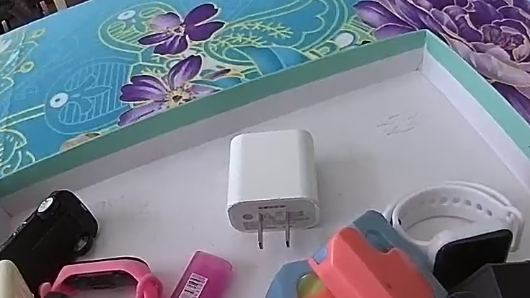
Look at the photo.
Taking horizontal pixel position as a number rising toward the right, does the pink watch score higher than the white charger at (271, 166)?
no
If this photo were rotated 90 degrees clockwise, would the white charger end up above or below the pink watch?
below
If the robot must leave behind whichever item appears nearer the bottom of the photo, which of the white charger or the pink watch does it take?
the white charger
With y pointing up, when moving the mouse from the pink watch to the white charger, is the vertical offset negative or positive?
positive
